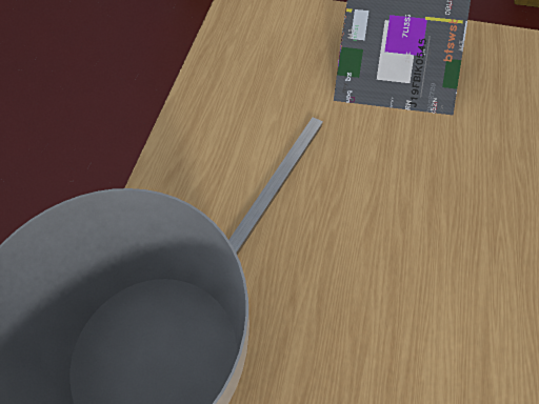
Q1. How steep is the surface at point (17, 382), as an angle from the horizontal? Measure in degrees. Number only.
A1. 84

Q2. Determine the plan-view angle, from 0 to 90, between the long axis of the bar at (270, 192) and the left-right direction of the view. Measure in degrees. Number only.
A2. 60

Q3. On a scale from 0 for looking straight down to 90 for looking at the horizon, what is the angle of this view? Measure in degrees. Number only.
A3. 30

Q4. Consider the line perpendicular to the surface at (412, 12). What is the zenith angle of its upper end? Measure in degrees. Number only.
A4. 31

